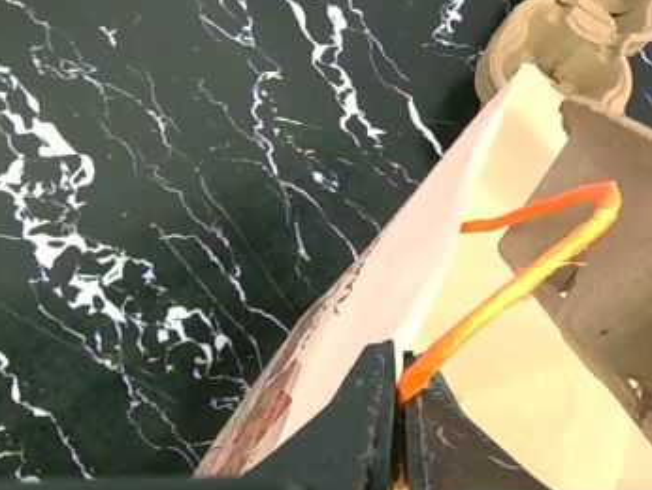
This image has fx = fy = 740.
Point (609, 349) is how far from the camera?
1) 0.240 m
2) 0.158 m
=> 2
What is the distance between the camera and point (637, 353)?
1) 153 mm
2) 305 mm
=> 1
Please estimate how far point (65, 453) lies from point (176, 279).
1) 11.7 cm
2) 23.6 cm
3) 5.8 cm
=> 1
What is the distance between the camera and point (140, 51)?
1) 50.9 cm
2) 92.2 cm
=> 1
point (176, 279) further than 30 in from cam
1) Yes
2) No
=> 2
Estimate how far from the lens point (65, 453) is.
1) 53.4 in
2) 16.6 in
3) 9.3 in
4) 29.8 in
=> 2
